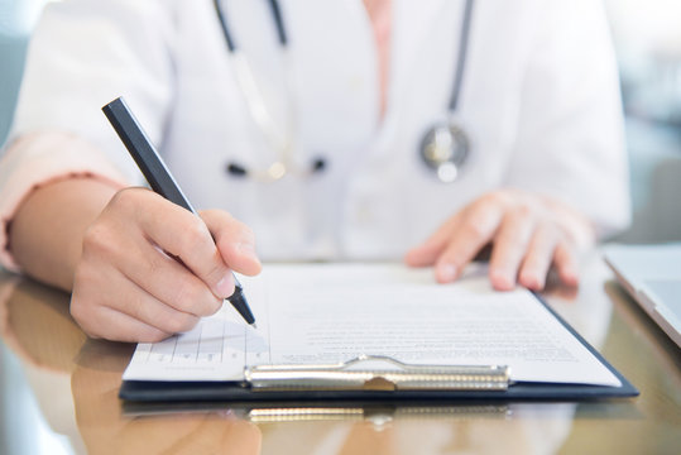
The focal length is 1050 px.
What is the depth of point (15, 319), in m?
0.565
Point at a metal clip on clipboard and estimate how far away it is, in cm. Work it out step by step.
Position in the image: (375, 376)
Endpoints: (244, 376), (507, 376)
Apparent span = 507 - 244 = 263 px
Physical span ≈ 11.1 cm
Depth = focal length * physical span / apparent span = 1050 * 11.1 / 263 = 44.3 cm
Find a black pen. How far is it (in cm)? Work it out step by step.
Position in the image: (159, 176)
Endpoints: (111, 103), (253, 325)
Apparent span = sqrt((253 - 111)^2 + (325 - 103)^2) = 264 px
Physical span ≈ 12.1 cm
Depth = focal length * physical span / apparent span = 1050 * 12.1 / 264 = 48.1 cm
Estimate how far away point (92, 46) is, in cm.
76.2
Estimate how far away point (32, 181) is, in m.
0.633
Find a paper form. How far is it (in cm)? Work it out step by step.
Position in the image: (374, 329)
Endpoints: (139, 344), (609, 370)
Apparent span = sqrt((609 - 139)^2 + (370 - 344)^2) = 471 px
Physical span ≈ 22.8 cm
Depth = focal length * physical span / apparent span = 1050 * 22.8 / 471 = 50.8 cm
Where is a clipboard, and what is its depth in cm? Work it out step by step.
Position in the image: (380, 384)
Endpoints: (119, 392), (627, 381)
Apparent span = sqrt((627 - 119)^2 + (392 - 381)^2) = 508 px
Physical span ≈ 21.5 cm
Depth = focal length * physical span / apparent span = 1050 * 21.5 / 508 = 44.4 cm
